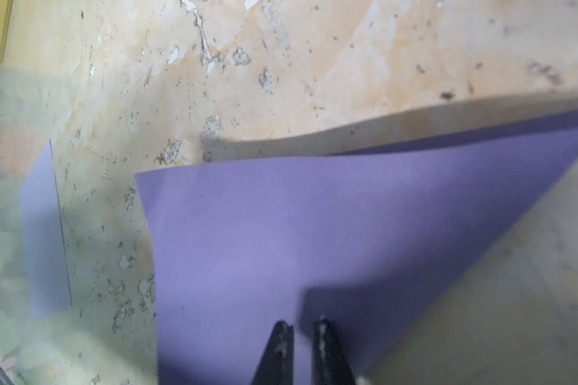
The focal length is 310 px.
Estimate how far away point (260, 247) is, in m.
0.108
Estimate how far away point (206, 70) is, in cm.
13.8
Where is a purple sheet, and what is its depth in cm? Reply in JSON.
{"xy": [344, 237], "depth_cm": 9.0}
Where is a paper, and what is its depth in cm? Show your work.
Position in the image: (38, 196)
Opposite edges: (33, 166), (51, 312)
Apparent size = √((51 - 33)² + (312 - 166)²) = 147 px
Physical size ≈ 14.7 cm
Depth = focal length × physical size / apparent size = 310 × 14.7 / 147 = 31.0 cm
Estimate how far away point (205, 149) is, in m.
0.140
